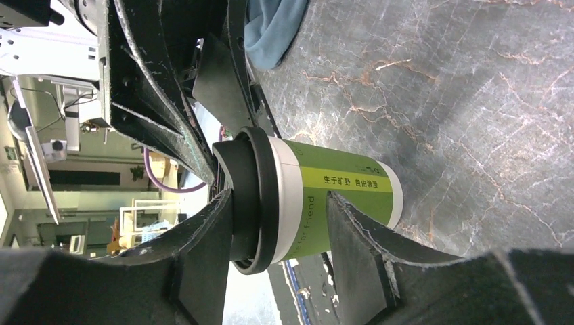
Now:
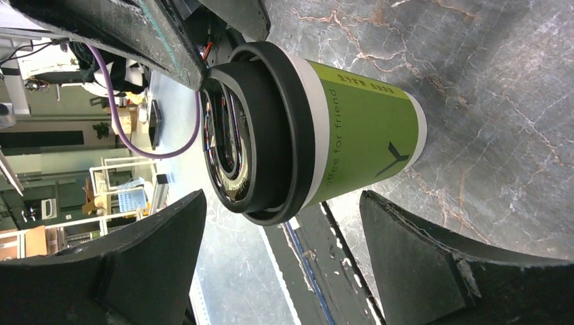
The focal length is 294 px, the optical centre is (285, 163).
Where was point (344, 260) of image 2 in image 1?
[334, 297]
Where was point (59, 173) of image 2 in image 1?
[93, 211]
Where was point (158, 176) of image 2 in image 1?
[179, 215]
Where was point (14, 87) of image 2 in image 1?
[71, 128]
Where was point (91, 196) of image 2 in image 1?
[117, 235]
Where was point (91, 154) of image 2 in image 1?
[124, 195]
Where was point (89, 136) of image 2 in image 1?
[125, 178]
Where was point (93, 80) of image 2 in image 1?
hidden
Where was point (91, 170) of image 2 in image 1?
[121, 209]
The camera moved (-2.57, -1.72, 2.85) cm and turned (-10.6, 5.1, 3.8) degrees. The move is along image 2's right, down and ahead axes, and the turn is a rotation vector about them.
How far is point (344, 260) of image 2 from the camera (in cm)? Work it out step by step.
Match in image 1: (334, 297)
Lens distortion: small
Without the rotation = (334, 297) rotated by (10.6, -5.1, -3.8) degrees = (312, 232)
Parallax in x = 312 - 344 = -32 px
Pixels from centre = 312 - 285 = 27 px
Depth = (focal length × move right - pixels from centre × move ahead) / parallax = (294 × (-2.57) - 27 × 2.85) / (-32) = (-755.58 - 76.95) / (-32) = -832.53 / (-32) = 26.0 cm
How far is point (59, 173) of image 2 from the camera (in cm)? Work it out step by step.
Match in image 1: (93, 211)
Lens distortion: small
Without the rotation = (93, 211) rotated by (10.6, -5.1, -3.8) degrees = (59, 172)
Parallax in y = 172 - 173 = -1 px, too small to triangulate
Depth ≈ 434.8 cm
